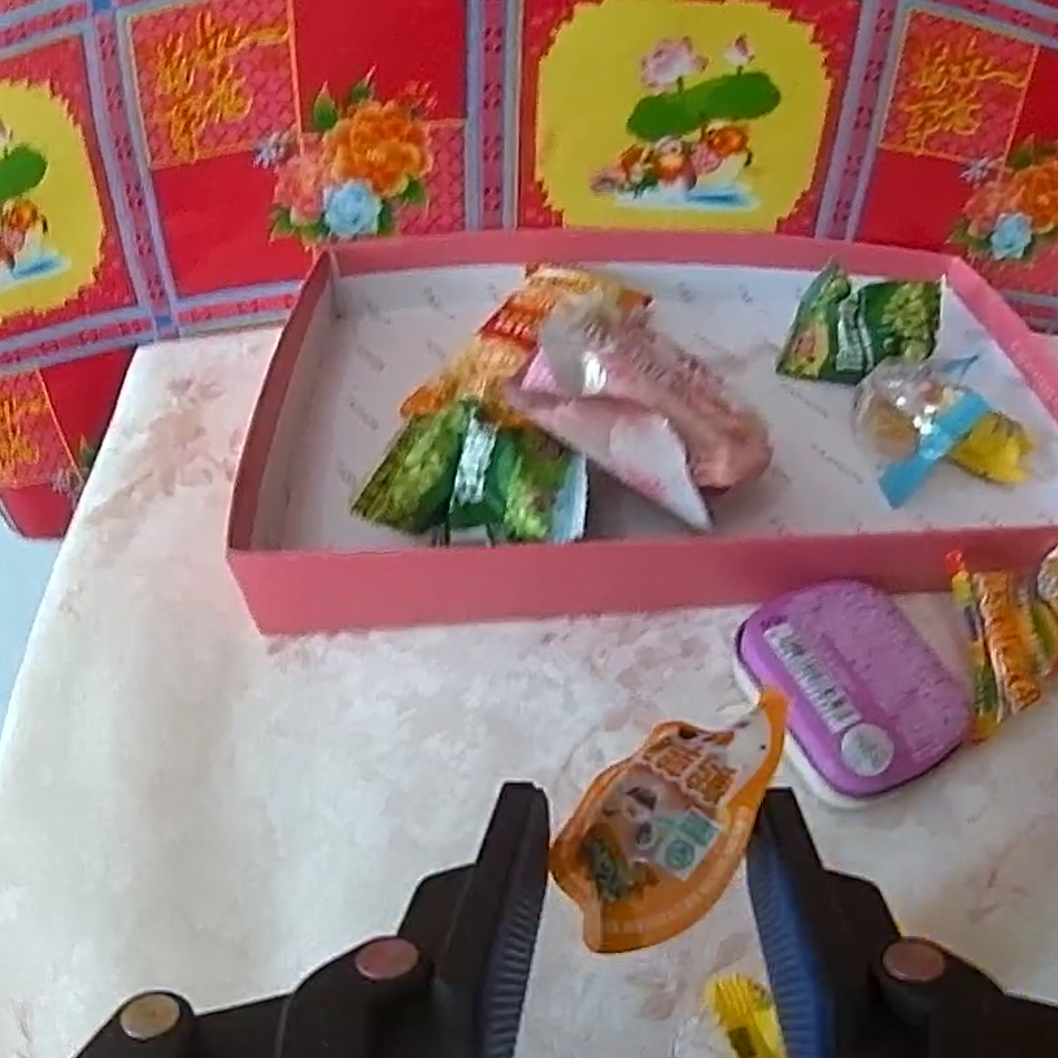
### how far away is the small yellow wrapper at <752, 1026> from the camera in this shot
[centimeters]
The small yellow wrapper at <752, 1026> sits about 12.9 centimeters away.

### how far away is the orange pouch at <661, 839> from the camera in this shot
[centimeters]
The orange pouch at <661, 839> sits about 11.0 centimeters away.

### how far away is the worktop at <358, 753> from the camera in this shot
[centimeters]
The worktop at <358, 753> sits about 18.3 centimeters away.

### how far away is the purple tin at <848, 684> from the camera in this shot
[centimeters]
The purple tin at <848, 684> sits about 18.7 centimeters away.

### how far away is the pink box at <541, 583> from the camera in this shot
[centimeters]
The pink box at <541, 583> sits about 20.0 centimeters away.

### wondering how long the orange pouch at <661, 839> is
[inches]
I'd say 1.8 inches.

